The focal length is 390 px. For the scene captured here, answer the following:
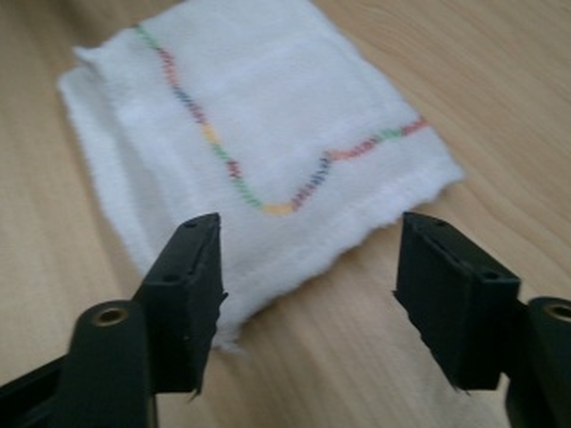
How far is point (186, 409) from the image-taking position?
0.407ft

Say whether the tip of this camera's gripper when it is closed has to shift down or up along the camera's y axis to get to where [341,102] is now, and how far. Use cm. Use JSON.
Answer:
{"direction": "up", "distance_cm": 5.2}

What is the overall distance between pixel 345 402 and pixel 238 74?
0.440ft

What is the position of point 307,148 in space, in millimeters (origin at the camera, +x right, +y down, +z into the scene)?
(8, -24, 143)

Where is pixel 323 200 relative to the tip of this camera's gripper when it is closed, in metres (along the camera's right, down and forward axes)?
(0.007, -0.011, 0.022)

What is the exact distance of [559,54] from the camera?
255mm

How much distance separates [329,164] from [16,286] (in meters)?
0.120

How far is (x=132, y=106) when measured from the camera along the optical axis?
15.8cm

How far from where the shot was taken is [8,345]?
0.126 metres

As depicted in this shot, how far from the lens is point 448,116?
0.689 feet

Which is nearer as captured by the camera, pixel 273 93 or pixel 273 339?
pixel 273 339

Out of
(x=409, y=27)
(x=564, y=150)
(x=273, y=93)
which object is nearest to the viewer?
(x=273, y=93)

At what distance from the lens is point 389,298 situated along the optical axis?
6.04 inches

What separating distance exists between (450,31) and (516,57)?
44 mm

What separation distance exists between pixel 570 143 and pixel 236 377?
21.1 centimetres

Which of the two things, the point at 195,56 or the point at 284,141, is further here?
the point at 195,56

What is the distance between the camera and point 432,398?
0.136 meters

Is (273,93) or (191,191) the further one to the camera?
(273,93)

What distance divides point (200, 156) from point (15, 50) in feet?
0.447

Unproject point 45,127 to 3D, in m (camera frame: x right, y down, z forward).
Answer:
(-0.109, -0.039, 0.173)

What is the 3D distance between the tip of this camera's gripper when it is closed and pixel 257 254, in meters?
0.021

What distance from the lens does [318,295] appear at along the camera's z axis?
150 millimetres

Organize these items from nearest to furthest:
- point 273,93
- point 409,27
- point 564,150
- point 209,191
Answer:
point 209,191
point 273,93
point 564,150
point 409,27

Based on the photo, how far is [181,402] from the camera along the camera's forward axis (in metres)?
0.125

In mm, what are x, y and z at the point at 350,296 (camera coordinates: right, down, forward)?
(25, 32, 151)

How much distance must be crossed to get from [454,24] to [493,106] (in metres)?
0.076

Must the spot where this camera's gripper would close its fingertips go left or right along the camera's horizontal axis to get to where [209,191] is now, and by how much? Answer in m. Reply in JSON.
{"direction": "left", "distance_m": 0.033}
